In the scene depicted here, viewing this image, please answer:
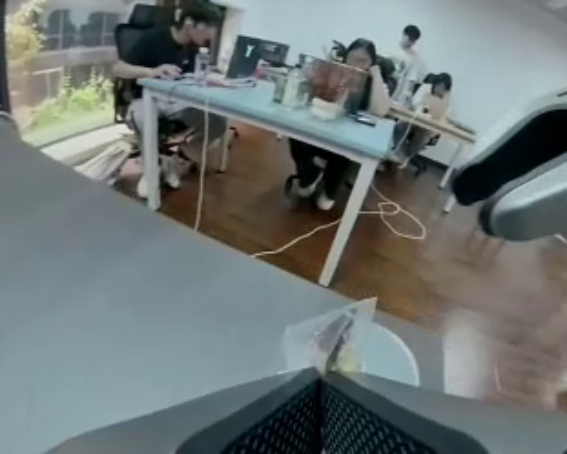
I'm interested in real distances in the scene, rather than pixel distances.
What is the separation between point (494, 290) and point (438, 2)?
3437 mm

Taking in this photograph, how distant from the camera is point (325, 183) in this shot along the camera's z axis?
1757 mm

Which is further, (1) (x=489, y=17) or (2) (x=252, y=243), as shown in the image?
(1) (x=489, y=17)

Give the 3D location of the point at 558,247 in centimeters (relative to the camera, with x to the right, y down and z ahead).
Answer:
(334.2, 23.5, 237.6)

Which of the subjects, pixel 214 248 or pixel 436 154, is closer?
pixel 214 248

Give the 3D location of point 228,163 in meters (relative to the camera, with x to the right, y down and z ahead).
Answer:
(-0.422, -0.486, 2.079)

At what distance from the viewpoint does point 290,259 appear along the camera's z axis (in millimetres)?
1357

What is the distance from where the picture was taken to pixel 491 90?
270.3 centimetres

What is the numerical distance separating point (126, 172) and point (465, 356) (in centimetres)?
216.0

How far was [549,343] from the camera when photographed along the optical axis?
3.708ft

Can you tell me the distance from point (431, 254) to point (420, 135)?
177.4 centimetres

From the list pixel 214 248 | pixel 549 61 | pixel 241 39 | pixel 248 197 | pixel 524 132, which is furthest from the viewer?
pixel 549 61

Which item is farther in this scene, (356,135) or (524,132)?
(356,135)

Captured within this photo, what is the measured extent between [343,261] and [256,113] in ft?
2.863

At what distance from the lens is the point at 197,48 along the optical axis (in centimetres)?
134.5

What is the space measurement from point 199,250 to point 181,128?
1.487 metres

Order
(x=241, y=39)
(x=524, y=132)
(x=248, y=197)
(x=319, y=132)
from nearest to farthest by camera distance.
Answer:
(x=524, y=132)
(x=319, y=132)
(x=241, y=39)
(x=248, y=197)

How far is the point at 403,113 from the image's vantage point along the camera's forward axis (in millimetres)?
2033

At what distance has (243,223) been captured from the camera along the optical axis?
4.960 feet

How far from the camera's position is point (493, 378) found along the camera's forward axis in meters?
0.944

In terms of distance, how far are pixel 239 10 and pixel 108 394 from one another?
3428 millimetres

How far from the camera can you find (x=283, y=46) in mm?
2778

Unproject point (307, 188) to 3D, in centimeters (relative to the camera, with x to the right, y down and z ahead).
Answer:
(15.9, -26.3, 185.6)
